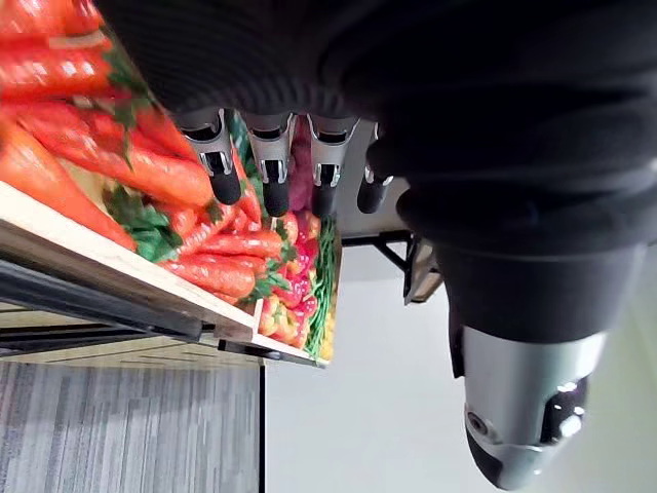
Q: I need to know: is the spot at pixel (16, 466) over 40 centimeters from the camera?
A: Yes
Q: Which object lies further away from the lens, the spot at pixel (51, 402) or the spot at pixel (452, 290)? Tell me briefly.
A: The more distant is the spot at pixel (51, 402).
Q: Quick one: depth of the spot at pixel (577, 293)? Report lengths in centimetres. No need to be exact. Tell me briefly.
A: Roughly 6 centimeters from the viewpoint.
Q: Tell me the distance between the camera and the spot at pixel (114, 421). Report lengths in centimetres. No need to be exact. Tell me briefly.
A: 92 centimeters, roughly.
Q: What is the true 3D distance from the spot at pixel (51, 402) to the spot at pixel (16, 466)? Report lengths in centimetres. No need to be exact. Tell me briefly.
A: 14 centimeters or so.
